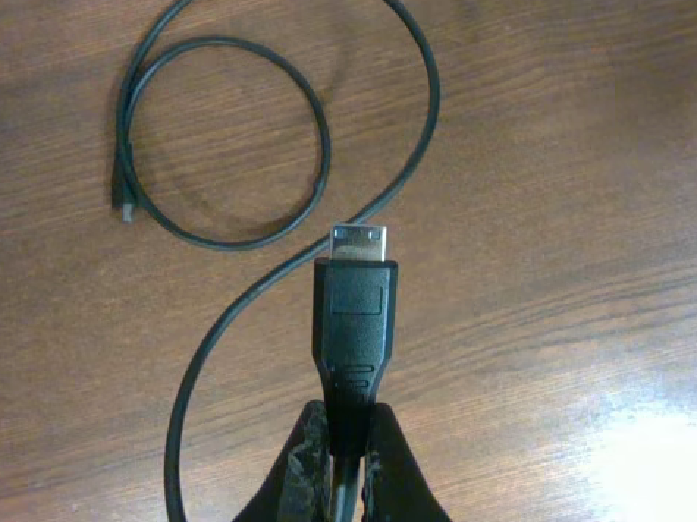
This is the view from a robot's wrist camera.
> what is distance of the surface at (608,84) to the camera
306 mm.
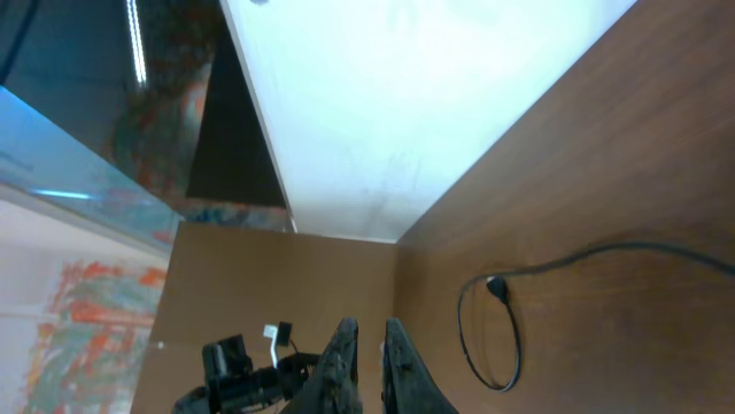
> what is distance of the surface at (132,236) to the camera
1892 mm.
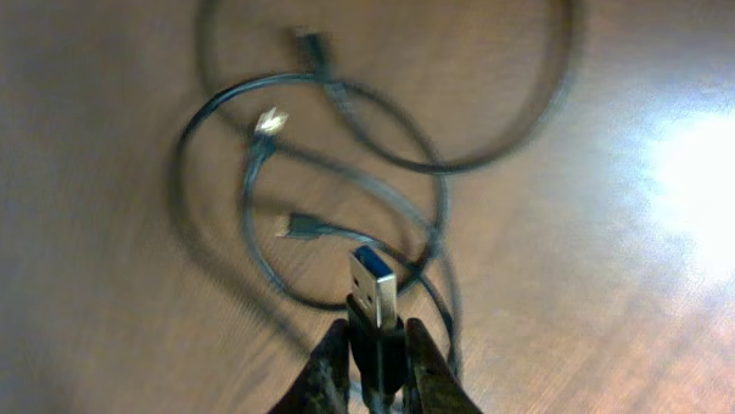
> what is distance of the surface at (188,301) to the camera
308 mm.
